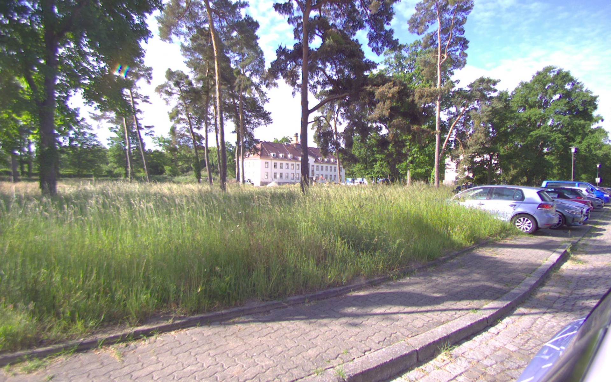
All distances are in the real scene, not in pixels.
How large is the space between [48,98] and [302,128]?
11434mm

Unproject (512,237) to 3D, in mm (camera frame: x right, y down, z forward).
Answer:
(5417, 1244, 8093)

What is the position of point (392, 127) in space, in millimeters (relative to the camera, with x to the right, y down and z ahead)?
(3588, -2255, 12404)

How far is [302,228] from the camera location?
16.0 ft

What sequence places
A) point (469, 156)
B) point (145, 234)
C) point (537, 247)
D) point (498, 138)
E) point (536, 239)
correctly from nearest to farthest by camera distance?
point (145, 234) → point (537, 247) → point (536, 239) → point (469, 156) → point (498, 138)

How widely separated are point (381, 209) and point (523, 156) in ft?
237

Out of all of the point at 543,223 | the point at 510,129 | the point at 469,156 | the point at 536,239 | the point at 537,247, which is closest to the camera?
the point at 537,247

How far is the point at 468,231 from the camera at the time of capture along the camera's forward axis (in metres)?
7.05

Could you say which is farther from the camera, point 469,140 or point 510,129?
point 510,129

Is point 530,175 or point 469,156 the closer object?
point 469,156

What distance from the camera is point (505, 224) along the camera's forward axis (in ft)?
29.2

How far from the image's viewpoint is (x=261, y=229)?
16.1 ft

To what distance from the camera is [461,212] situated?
25.8 feet

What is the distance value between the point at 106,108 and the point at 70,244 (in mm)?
15693

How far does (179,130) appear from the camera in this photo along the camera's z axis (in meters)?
54.6

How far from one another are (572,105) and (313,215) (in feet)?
275

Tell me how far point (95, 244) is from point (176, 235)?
1.33 meters

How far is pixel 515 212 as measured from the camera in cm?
990

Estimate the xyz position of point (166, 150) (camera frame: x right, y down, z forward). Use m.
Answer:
(-22.16, -5.90, 51.84)

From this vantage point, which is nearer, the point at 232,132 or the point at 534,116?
the point at 232,132

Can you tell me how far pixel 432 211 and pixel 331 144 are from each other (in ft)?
31.0

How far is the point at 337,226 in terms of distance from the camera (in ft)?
16.6

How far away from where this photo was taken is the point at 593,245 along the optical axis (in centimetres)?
806
